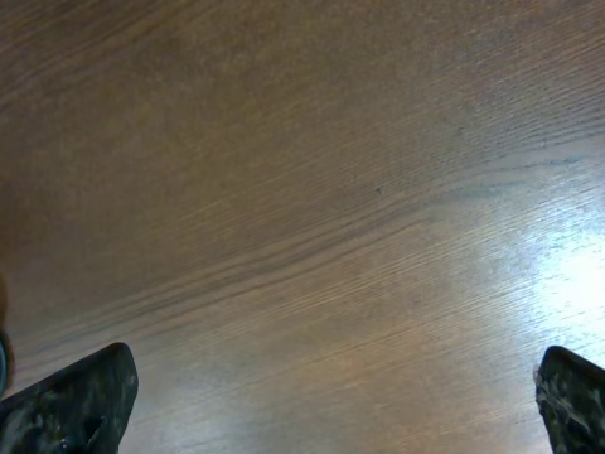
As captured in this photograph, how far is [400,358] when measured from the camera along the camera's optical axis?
1.000 feet

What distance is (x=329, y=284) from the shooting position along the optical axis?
0.944 feet

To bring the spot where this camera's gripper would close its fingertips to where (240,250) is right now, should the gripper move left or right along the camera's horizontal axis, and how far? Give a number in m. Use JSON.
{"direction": "left", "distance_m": 0.050}

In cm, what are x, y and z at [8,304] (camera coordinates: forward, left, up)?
(31.7, 21.5, -5.7)

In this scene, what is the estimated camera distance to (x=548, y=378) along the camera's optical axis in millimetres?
87

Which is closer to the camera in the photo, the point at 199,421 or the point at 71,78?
the point at 71,78

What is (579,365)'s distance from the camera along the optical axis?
0.254 ft

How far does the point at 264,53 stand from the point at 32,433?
21.8 cm

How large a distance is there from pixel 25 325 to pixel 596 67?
42.5cm

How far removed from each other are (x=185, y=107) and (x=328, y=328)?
0.18 metres

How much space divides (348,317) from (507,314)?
115 millimetres

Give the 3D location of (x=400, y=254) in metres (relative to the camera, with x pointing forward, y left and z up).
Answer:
(0.275, -0.067, -0.018)

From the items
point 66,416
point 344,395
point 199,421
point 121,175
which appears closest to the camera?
point 66,416

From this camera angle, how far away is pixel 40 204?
0.29 meters

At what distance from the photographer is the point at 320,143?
0.25 meters

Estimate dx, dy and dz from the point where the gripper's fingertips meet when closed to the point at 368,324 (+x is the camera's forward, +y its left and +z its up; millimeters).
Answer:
(202, -41, -37)

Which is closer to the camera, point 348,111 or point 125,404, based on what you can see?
point 125,404

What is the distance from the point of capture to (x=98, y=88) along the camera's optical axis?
255 mm

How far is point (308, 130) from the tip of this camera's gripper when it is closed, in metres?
0.18

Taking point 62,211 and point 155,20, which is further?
point 62,211

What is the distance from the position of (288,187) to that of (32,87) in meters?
0.17

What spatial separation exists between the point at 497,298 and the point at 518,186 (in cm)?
8.2

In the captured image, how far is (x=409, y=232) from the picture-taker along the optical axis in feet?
0.88

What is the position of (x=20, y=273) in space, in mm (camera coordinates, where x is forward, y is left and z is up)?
(306, 200, -33)

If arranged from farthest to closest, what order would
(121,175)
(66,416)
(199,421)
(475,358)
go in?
(199,421) > (475,358) > (121,175) > (66,416)

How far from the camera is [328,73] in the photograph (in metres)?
0.24

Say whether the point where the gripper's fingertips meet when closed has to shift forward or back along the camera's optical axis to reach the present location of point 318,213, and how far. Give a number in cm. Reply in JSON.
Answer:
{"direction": "forward", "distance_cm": 17.6}
